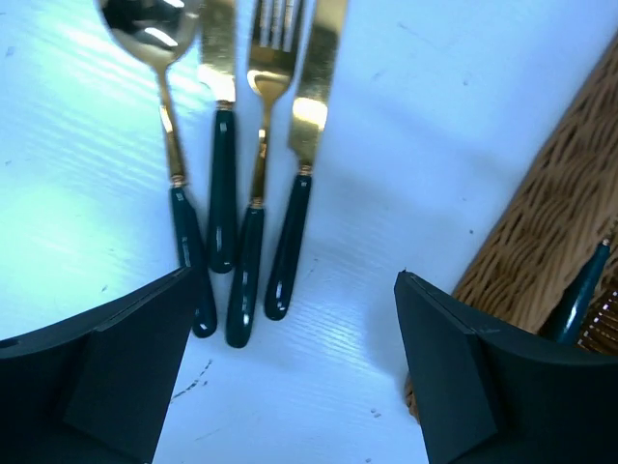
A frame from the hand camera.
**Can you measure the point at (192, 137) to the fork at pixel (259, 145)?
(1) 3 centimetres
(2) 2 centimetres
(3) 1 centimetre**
1

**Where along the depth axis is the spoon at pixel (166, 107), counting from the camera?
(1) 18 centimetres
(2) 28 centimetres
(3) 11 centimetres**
1

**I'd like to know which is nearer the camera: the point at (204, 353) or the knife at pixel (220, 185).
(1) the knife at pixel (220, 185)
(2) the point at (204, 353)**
1

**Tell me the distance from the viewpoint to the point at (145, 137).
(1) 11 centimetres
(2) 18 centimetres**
2

